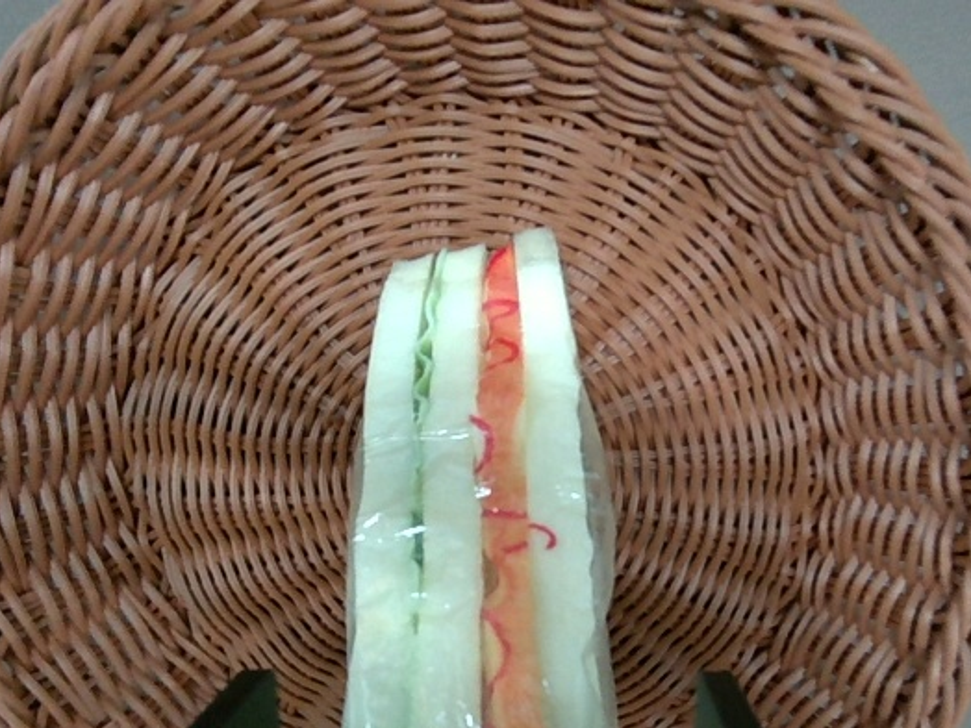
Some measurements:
Compute the x-y correction (tool frame, no approach) needed to point the gripper at the basket at pixel [838, 371]. Use mm. Roughly is fine. Positive means right and down.
Answer: +97, -68
